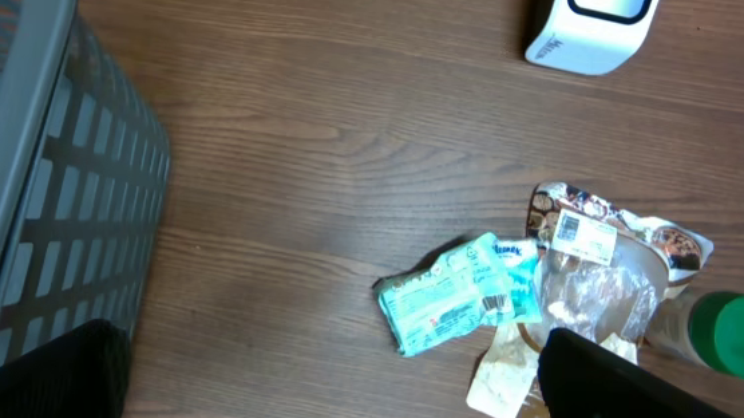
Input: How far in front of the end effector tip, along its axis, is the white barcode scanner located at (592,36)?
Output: 13.1 inches
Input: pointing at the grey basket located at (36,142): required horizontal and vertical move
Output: Left by 4.2 inches / up by 0.8 inches
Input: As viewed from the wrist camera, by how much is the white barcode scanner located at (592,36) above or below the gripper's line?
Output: Up by 1.1 inches
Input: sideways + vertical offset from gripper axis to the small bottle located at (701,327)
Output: Right by 11.9 inches / down by 7.1 inches
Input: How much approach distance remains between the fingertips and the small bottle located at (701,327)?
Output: 7.8 inches
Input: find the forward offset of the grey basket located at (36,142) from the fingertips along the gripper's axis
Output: 3.0 inches
